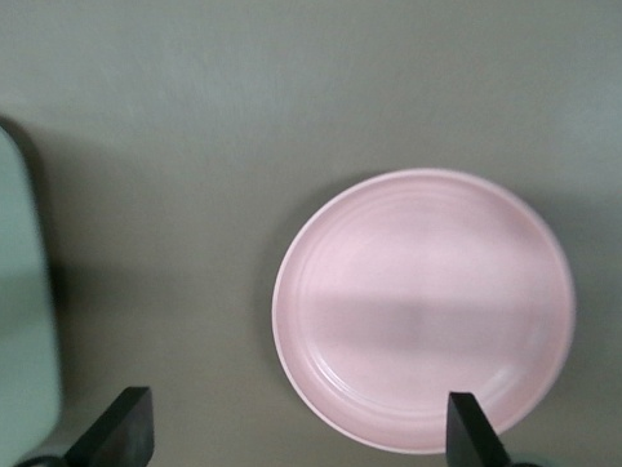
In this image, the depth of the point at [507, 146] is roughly 0.330 m.
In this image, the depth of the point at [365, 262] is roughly 0.349 m.
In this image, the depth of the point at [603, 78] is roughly 0.317 m.
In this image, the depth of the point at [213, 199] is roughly 0.350 m.
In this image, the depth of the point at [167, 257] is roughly 0.360 m.
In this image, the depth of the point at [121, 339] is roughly 0.373 m.
